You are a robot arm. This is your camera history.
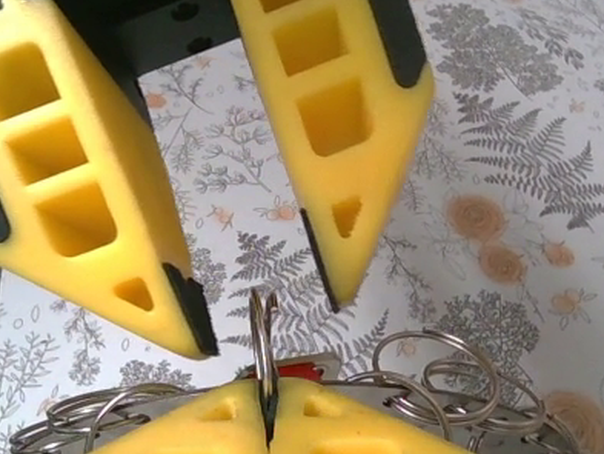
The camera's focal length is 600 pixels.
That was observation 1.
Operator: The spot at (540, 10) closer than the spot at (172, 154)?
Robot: No
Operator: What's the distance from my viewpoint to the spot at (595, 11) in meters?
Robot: 0.601
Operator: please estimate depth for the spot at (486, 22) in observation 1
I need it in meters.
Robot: 0.584
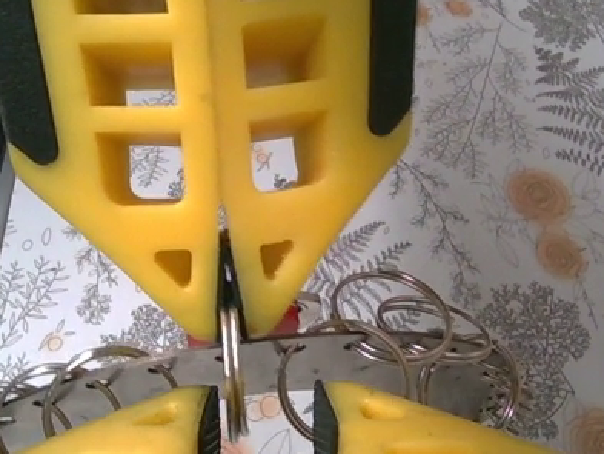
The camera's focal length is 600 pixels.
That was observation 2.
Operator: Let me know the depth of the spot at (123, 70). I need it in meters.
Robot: 0.079
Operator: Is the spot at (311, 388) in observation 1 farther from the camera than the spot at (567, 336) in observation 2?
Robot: No
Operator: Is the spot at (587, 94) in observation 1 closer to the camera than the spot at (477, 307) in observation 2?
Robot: No
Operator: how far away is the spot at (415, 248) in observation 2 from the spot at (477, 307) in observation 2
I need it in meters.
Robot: 0.046
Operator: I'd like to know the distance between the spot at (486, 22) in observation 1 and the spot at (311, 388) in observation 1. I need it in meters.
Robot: 0.573
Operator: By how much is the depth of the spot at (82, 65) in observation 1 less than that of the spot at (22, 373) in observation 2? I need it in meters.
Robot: 0.203
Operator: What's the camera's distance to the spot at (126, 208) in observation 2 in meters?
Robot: 0.078
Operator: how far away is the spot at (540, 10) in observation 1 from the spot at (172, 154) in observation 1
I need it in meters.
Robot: 0.400
